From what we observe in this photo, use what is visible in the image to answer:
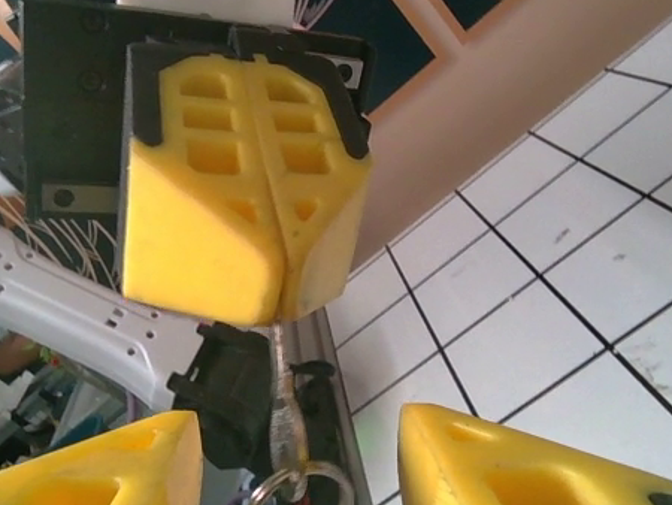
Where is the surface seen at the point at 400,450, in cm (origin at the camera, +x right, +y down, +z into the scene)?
(1.0, 3.0, 9.4)

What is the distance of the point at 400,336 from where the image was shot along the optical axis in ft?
1.836

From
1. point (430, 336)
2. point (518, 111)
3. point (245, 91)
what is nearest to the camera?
point (245, 91)

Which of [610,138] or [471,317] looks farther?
[610,138]

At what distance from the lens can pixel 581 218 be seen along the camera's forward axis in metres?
0.506

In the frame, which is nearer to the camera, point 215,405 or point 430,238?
point 215,405

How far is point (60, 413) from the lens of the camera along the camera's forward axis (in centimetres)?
124.8

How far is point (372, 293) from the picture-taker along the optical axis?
2.123ft

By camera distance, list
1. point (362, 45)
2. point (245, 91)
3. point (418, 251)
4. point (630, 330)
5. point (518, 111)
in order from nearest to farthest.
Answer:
1. point (245, 91)
2. point (362, 45)
3. point (630, 330)
4. point (418, 251)
5. point (518, 111)

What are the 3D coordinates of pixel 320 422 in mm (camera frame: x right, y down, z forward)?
(-14, 147, 521)

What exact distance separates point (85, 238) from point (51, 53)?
0.572 meters

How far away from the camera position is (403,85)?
2.275 feet

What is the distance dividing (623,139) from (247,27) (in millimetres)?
482

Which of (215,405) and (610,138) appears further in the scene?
(610,138)

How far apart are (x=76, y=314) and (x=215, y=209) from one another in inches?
14.26

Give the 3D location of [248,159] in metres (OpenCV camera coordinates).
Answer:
(-0.017, -0.018, 0.114)

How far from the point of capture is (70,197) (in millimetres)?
167

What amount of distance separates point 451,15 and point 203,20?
0.585 meters

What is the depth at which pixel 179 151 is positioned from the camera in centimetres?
10.9

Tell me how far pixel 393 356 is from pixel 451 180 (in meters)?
0.270

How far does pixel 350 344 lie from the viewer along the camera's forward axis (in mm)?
607

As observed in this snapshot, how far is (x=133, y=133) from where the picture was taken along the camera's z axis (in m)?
0.108

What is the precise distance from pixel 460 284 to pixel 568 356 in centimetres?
14.6
